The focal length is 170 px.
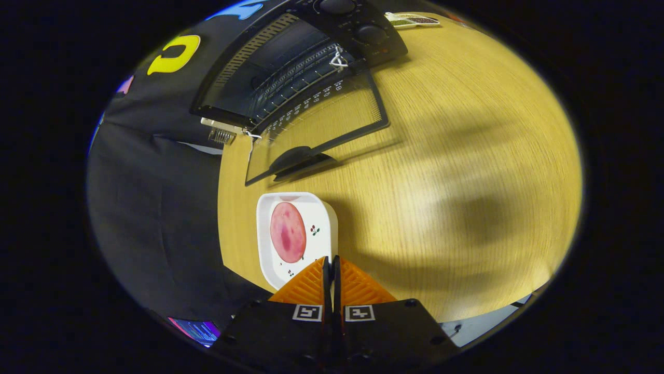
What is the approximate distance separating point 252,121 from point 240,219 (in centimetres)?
25.7

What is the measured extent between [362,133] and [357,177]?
61 millimetres

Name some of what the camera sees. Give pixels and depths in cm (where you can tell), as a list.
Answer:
- wooden table [467, 182]: 11.7 cm
- toaster oven [290, 57]
- white square dish [326, 223]
- dark handle [298, 158]: 18.9 cm
- small flat packet [412, 19]

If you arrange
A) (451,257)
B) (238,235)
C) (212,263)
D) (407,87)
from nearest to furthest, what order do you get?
(451,257)
(407,87)
(238,235)
(212,263)

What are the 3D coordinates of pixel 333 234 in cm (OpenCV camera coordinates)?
(-0.2, 4.3, 13.6)

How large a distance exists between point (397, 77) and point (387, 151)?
0.139 metres

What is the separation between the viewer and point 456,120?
0.125m

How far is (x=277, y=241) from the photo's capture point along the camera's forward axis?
8.01 inches

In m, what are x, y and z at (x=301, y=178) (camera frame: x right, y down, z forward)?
(-0.052, -0.018, 0.240)

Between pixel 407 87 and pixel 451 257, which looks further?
pixel 407 87

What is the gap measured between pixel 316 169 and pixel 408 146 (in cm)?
12.4

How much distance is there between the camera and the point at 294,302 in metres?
0.070

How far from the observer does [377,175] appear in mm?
172

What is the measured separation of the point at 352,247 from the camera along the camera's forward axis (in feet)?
0.572

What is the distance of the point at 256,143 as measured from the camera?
10.81 inches

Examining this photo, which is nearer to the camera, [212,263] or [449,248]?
[449,248]

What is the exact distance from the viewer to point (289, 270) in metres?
0.186

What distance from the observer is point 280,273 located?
19.6 centimetres
